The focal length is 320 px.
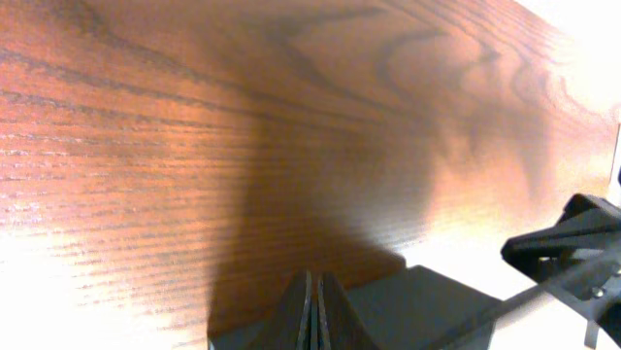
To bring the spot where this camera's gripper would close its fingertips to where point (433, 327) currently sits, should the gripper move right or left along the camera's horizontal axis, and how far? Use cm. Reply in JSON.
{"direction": "right", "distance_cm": 8.2}

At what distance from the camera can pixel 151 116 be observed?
16.4 cm

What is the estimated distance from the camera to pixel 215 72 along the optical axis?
0.18 metres

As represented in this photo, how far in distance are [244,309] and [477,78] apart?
1.081 feet

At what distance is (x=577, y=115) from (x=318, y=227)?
22.56 inches

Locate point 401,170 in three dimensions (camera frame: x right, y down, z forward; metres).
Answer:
(0.081, -0.004, 0.287)

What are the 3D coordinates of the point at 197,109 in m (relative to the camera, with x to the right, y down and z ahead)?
(-0.065, -0.037, 0.177)

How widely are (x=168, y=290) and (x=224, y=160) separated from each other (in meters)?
0.08

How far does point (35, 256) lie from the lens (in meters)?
0.14

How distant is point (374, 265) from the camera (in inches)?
11.10

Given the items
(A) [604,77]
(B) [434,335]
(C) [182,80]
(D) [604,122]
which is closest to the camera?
(C) [182,80]

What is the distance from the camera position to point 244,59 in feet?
0.62

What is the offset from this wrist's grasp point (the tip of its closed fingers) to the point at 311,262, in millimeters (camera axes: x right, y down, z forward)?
(1, 33, 145)

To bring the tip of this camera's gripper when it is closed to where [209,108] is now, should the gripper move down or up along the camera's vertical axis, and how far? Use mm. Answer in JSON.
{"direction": "up", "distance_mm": 72}

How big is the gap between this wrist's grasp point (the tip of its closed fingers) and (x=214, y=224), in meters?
0.11

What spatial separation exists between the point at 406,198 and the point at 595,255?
5.42 inches

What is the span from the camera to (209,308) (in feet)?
0.64

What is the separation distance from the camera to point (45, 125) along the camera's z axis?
5.50 inches

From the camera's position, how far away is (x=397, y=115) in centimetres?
27.5

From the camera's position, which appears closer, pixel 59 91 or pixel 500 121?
pixel 59 91

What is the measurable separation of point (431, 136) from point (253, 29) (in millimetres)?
198

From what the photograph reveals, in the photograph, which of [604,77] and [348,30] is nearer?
[348,30]

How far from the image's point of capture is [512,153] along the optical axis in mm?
416

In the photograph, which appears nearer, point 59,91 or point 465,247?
point 59,91

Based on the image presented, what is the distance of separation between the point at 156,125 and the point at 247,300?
0.13 m

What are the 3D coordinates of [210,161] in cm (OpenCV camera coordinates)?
(-6.0, -0.8, 18.5)

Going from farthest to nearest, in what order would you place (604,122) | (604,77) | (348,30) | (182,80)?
(604,122) > (604,77) > (348,30) > (182,80)
